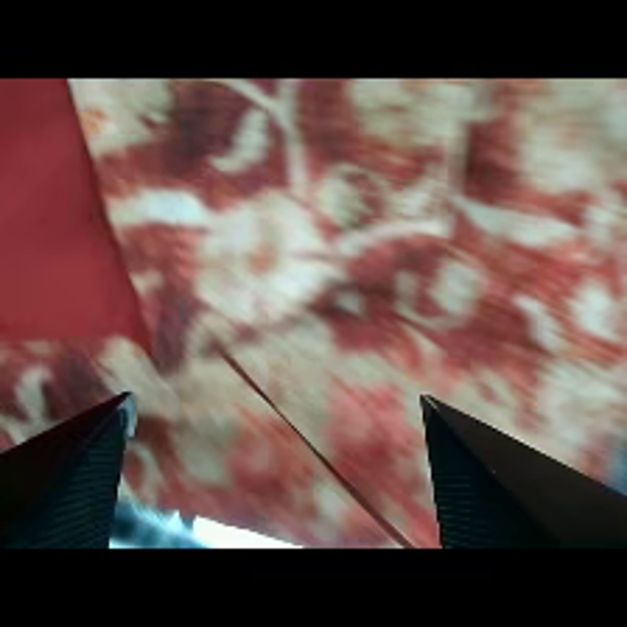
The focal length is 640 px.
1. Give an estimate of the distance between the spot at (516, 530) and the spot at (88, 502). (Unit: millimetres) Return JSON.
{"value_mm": 85}
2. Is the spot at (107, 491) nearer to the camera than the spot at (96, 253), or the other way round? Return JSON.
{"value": "spot at (107, 491)"}
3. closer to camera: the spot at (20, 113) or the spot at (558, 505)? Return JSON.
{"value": "spot at (558, 505)"}
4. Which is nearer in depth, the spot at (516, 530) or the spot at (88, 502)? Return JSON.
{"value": "spot at (516, 530)"}
